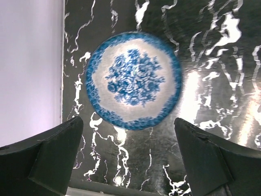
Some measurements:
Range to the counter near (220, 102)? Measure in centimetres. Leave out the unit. 24.1
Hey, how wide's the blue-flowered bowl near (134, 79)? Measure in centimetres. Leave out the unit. 11.4
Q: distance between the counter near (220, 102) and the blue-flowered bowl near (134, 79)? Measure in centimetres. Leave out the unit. 13.6
